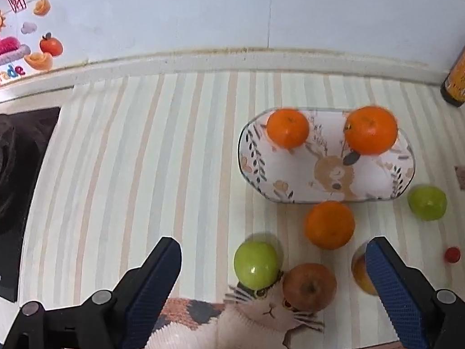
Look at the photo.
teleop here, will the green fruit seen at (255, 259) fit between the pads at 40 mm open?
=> no
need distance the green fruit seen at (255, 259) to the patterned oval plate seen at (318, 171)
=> I get 168 mm.
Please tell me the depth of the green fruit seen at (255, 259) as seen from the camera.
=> 311 mm from the camera.
